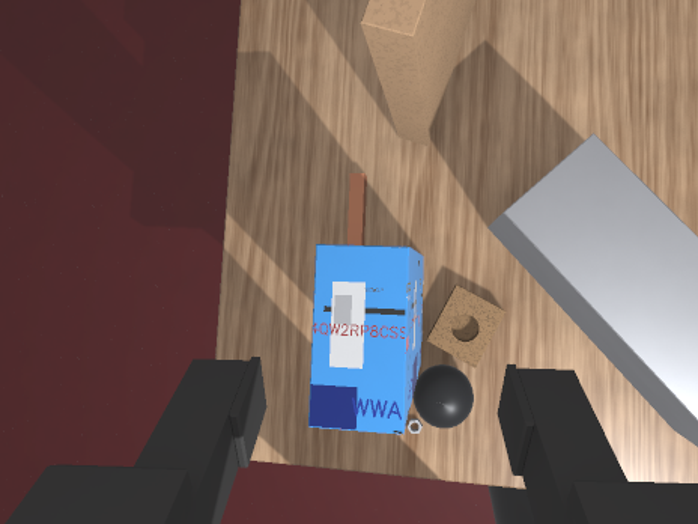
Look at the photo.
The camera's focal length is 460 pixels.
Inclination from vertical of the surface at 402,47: 0 degrees
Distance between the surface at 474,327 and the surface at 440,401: 8 centimetres
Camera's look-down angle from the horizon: 78 degrees
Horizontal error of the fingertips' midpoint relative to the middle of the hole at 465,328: 4 centimetres
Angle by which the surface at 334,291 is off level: 0 degrees
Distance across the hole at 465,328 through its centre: 3 centimetres
